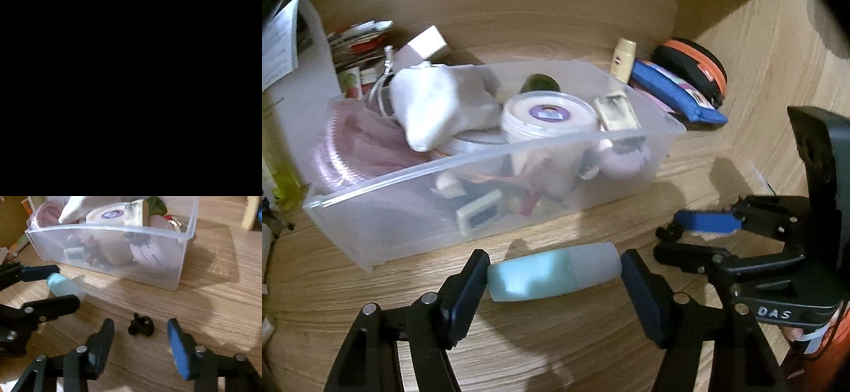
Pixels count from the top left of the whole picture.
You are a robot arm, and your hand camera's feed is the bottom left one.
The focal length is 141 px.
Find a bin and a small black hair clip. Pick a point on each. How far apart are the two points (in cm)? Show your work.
Bin: pixel (119, 246), depth ≈ 12.8 cm
Small black hair clip: pixel (140, 325), depth ≈ 11.8 cm
Gap in the image plane ≈ 7.5 cm
Depth gap = 12.8 − 11.8 = 1.0 cm
Distance = √(gap in the image plane² + depth gap²) = √(7.5² + 1.0²) = 7.6 cm
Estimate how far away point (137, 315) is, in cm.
12.8
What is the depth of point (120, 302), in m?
0.150
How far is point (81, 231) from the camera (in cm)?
12.8
